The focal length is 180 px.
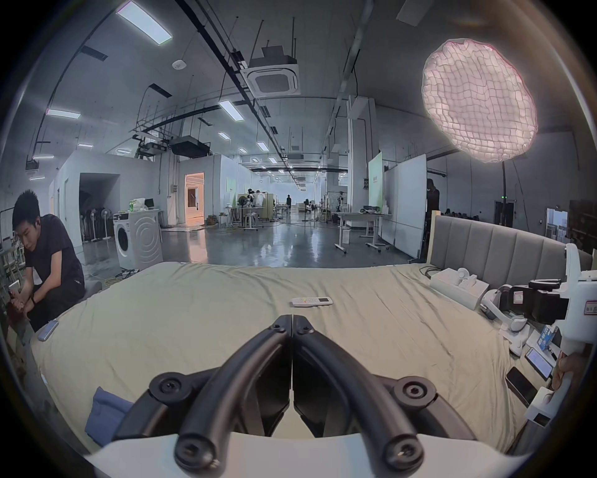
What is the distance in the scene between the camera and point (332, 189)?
6.96m

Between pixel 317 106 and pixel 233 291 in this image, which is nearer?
pixel 233 291

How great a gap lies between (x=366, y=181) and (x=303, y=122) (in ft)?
11.77

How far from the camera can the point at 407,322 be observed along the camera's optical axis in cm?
49.6

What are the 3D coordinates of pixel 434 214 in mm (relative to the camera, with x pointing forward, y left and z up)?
(1004, -962, 181)

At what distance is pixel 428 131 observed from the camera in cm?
510.3

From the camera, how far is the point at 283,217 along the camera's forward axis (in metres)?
7.08

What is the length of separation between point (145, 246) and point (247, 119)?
5.93 metres

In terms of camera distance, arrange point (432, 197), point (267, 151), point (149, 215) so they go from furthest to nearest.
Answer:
1. point (267, 151)
2. point (432, 197)
3. point (149, 215)

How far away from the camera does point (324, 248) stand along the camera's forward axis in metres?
3.57

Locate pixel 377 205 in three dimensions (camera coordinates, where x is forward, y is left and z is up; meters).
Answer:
(3.951, -1.899, 0.836)

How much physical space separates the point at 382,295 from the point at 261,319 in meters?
0.52

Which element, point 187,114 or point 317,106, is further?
point 317,106

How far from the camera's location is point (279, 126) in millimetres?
6534

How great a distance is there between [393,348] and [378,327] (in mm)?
107

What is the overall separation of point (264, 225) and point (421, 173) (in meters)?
5.27

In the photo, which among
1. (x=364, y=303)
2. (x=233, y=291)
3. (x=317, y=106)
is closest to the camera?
(x=364, y=303)

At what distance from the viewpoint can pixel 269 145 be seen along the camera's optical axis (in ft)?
23.37

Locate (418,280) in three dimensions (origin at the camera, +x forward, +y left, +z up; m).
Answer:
(0.802, -0.649, -0.222)

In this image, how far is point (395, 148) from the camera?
5.57 m

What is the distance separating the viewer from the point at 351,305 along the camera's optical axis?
2.108ft

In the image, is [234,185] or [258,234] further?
[234,185]

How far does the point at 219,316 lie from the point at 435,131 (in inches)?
349.75
